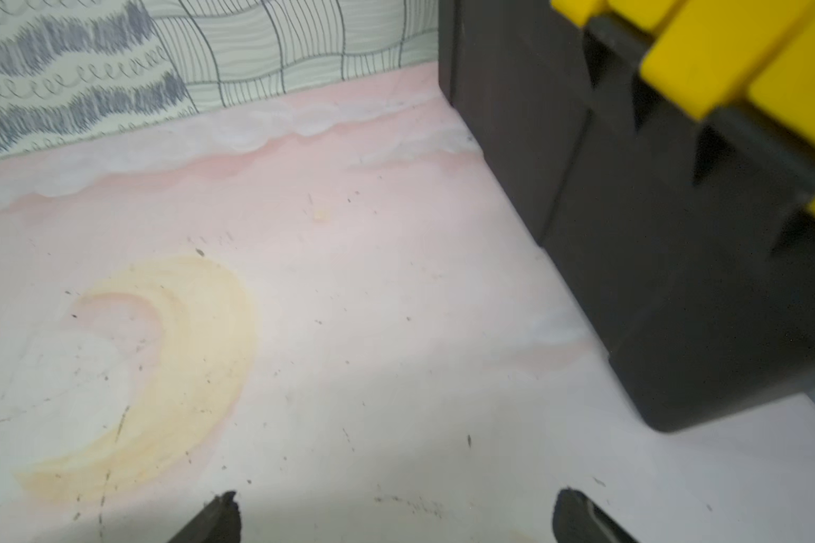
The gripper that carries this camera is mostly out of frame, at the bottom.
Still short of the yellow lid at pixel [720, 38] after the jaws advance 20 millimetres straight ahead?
yep
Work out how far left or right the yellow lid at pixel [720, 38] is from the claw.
75 millimetres right
